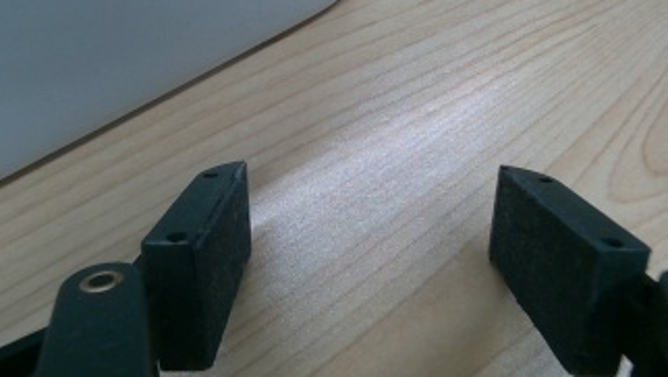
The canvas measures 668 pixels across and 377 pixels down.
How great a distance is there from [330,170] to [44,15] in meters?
0.07

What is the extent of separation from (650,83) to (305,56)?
0.342 feet

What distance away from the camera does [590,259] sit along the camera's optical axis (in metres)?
0.07

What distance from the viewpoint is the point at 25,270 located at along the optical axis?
104 millimetres

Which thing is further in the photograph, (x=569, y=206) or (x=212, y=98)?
(x=212, y=98)

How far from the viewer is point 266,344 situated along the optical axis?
0.10 meters

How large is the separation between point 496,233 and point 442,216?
0.056 ft

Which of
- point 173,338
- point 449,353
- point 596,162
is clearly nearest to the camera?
point 173,338

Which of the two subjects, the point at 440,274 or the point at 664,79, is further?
the point at 664,79

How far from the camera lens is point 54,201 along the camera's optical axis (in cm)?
11.3

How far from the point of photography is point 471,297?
0.10m

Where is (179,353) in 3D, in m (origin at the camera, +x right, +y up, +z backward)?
(-0.024, -0.026, -0.070)

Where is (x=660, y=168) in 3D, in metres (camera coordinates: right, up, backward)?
(0.087, 0.005, -0.121)

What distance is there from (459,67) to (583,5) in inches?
2.18

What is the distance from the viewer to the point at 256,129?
124 millimetres

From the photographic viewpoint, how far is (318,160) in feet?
0.39

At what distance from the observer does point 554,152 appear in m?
0.12

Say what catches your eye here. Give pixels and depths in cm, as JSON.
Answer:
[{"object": "box wall", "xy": [75, 38], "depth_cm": 9.4}]
